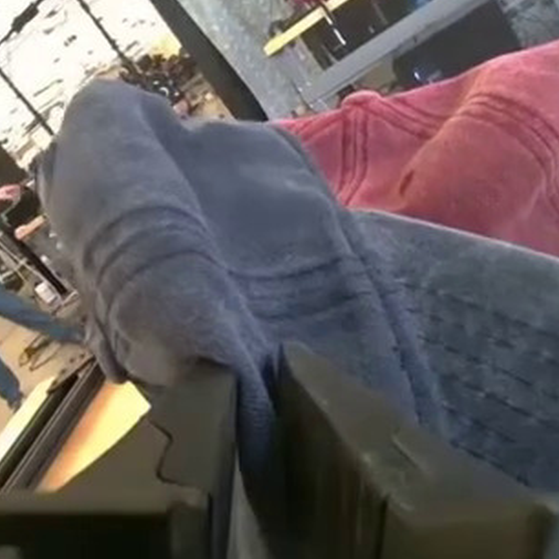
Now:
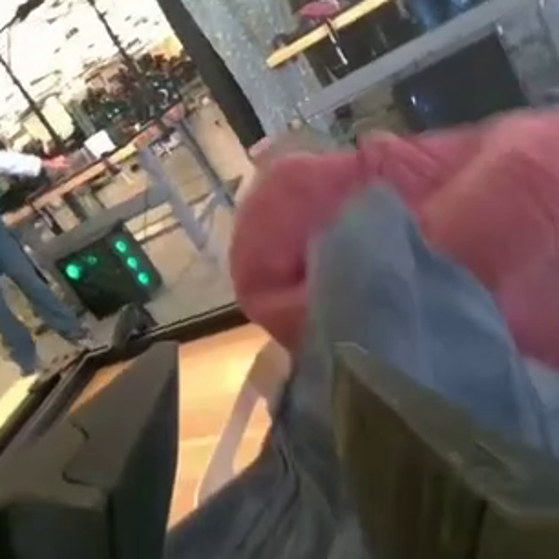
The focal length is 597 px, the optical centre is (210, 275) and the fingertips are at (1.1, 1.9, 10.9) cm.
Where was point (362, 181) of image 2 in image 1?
[344, 141]
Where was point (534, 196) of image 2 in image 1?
[518, 135]
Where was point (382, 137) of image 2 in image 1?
[365, 98]
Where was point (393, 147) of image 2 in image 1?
[374, 104]
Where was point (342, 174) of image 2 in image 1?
[324, 135]
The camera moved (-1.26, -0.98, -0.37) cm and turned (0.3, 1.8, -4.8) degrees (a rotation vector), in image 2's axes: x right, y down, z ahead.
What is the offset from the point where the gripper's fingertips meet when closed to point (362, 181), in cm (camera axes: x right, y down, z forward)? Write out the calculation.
In image 1: (344, 141)
Lens distortion: small
With the camera's turn undone = (344, 141) rotated by (-0.3, -1.8, 4.8) degrees = (335, 156)
Disparity in x = 335 − 362 = -27 px
Pixels from centre = 335 − 210 = 125 px
Depth = (focal length × move right − pixels from centre × move ahead) / disparity = (597 × (-1.26) − 125 × (-0.37)) / (-27) = (-752.22 − (-46.25)) / (-27) = -705.97 / (-27) = 26.1 cm
Right of the camera = (x − centre x) × depth / focal length = (362 − 210) × 26.1 / 597 = 6.6 cm
Down from the camera = (y − centre y) × depth / focal length = (181 − 275) × 26.1 / 597 = -4.1 cm
From the fingertips = (right, down, depth) − fingertips = (6.6, -4.1, 26.1) − (1.1, 1.9, 10.9) = (5.5, -6.0, 15.2) cm
If I closed now, would that point be between the fingertips? no
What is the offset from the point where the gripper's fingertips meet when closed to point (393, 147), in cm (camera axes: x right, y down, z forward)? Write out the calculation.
In image 1: (374, 104)
Lens distortion: small
With the camera's turn undone = (374, 104) rotated by (-0.3, -1.8, 4.8) degrees = (367, 122)
Disparity in x = 367 − 393 = -26 px
Pixels from centre = 367 − 210 = 157 px
Depth = (focal length × move right − pixels from centre × move ahead) / disparity = (597 × (-1.26) − 157 × (-0.37)) / (-26) = (-752.22 − (-58.09)) / (-26) = -694.13 / (-26) = 26.7 cm
Right of the camera = (x − centre x) × depth / focal length = (393 − 210) × 26.7 / 597 = 8.2 cm
Down from the camera = (y − centre y) × depth / focal length = (147 − 275) × 26.7 / 597 = -5.7 cm
From the fingertips = (right, down, depth) − fingertips = (8.2, -5.7, 26.7) − (1.1, 1.9, 10.9) = (7.1, -7.6, 15.8) cm
If I closed now, would that point be between the fingertips? no
